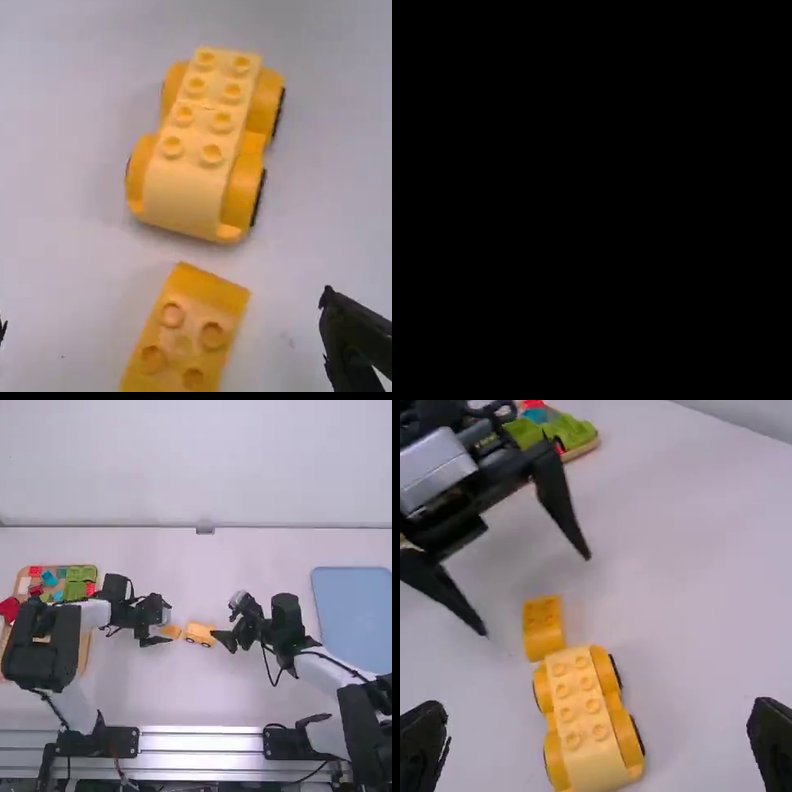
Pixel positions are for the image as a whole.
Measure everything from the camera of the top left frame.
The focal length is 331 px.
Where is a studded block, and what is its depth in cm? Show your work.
Position in the image: (184, 336)
Opposite edges: (145, 323), (228, 357)
Size in the image = √((228 − 145)² + (357 − 323)²) = 90 px
True size ≈ 3.2 cm
Distance = focal length × true size / size in the image = 331 × 3.2 / 90 = 11.8 cm
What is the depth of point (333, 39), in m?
0.201
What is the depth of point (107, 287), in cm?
15.3
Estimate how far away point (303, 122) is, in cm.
17.8
